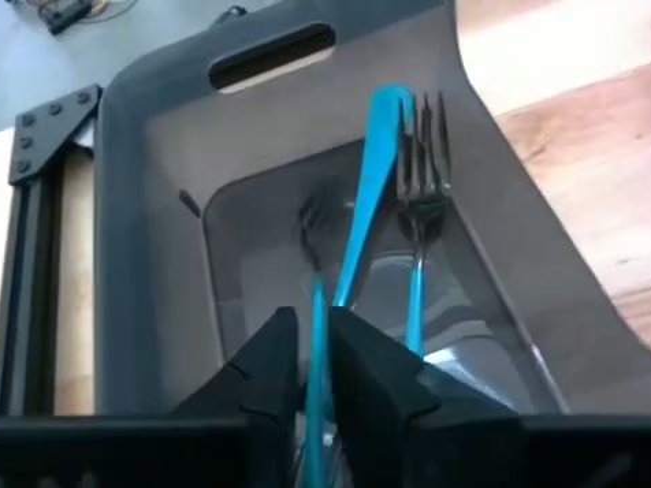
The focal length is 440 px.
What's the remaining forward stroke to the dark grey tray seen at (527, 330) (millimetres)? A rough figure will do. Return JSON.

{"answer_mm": 57}

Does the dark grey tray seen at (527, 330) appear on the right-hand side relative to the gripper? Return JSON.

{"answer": true}

